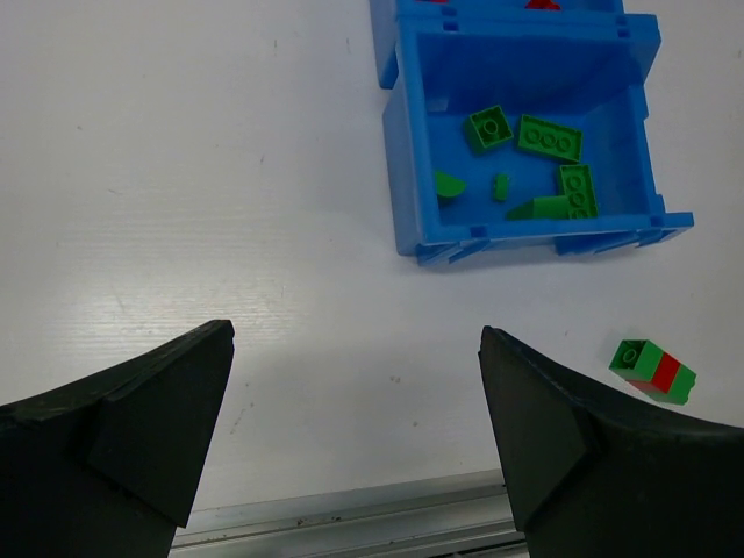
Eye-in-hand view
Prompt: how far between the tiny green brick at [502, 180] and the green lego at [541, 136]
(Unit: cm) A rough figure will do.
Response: Approximately 6 cm.

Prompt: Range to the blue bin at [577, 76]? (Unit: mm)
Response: It's about 371 mm away.

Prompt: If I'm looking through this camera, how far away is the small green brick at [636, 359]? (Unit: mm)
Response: Somewhere near 394 mm.

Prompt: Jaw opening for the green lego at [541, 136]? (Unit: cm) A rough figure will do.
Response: It measures about 3 cm.

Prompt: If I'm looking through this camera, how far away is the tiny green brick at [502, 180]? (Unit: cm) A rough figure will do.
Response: I'd estimate 40 cm.

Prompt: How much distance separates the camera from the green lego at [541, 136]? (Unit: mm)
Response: The camera is 415 mm from the green lego at [541, 136].

